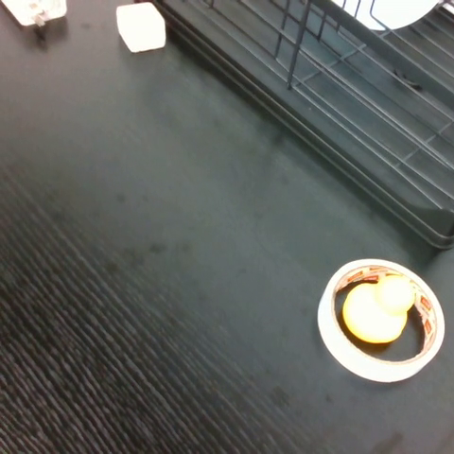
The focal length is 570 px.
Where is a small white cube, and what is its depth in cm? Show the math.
Pixel: (141, 26)
Opposite edges: (117, 30), (165, 23)
Apparent size = sqrt((165 - 117)^2 + (30 - 23)^2) = 49 px
True size ≈ 4.4 cm
Depth = focal length * true size / apparent size = 570 * 4.4 / 49 = 51.2 cm
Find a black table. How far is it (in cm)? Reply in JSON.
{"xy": [143, 283], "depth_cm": 41.0}
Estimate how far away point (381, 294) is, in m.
0.410
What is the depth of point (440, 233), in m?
0.482
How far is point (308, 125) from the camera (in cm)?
52.6
